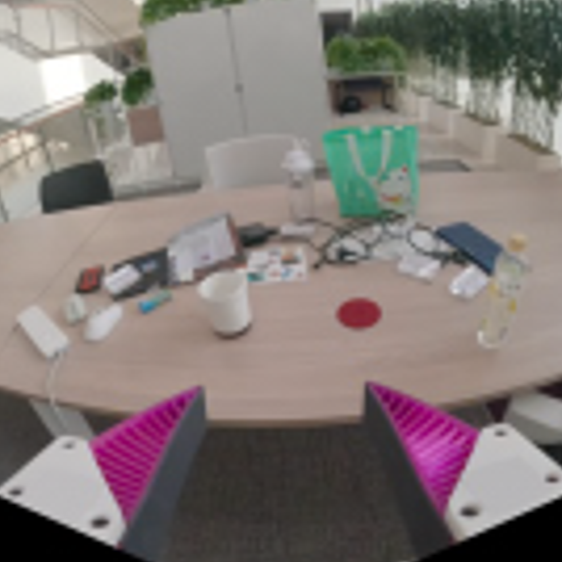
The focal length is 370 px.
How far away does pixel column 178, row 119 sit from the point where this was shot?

~3.100 m

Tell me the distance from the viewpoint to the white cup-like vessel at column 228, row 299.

~0.667 m

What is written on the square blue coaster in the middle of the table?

The flat piece there is round and red, not square and blue, and no writing can be made out on it.

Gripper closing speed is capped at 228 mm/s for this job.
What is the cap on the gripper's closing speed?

228 mm/s

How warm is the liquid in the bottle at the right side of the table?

The photo can't show the liquid's temperature, so I can't tell.

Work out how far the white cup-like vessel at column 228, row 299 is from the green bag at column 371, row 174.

~0.567 m

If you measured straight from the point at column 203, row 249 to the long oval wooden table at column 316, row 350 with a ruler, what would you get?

~0.468 m

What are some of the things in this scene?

Table, mug, tote bag, bottles, cables, chairs, plants

